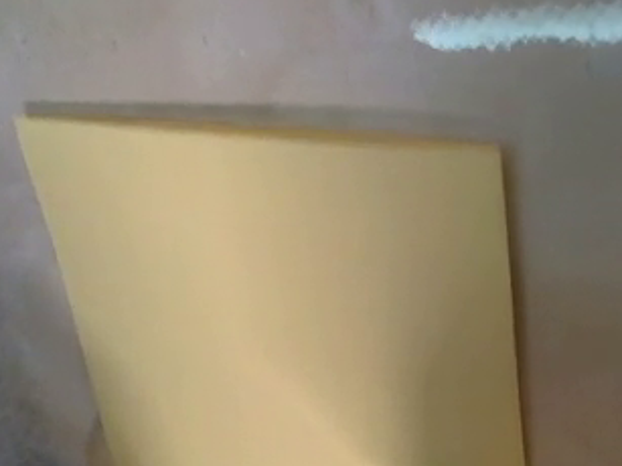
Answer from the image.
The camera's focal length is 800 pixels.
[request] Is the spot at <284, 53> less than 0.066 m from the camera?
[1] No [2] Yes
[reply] 1
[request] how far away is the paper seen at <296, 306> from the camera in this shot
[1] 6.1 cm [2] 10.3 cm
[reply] 2
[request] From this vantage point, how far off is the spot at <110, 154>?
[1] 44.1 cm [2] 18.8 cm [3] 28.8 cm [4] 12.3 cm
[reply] 4
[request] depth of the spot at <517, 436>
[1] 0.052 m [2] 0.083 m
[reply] 2
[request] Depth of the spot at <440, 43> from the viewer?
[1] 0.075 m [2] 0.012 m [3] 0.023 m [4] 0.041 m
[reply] 1
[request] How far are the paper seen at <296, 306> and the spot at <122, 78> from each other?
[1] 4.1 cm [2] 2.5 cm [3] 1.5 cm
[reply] 1
